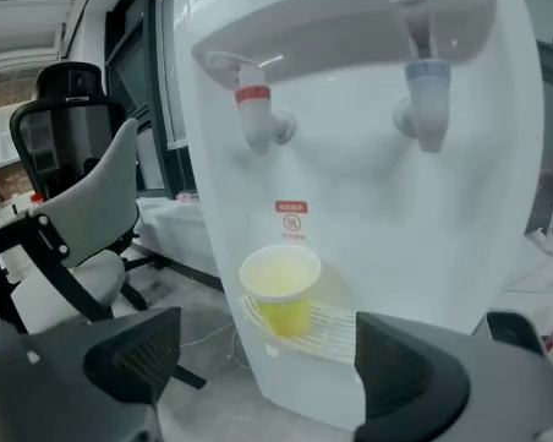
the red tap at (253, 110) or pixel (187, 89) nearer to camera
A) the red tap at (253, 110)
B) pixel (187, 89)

A) the red tap at (253, 110)

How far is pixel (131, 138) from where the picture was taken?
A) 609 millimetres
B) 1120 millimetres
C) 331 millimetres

C) 331 millimetres

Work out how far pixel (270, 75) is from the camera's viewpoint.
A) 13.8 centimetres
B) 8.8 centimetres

A) 13.8 centimetres

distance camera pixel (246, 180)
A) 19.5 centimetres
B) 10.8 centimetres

A) 19.5 centimetres

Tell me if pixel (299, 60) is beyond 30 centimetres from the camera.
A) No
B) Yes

A) No

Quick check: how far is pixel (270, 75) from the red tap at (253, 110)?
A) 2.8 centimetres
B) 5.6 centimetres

B) 5.6 centimetres

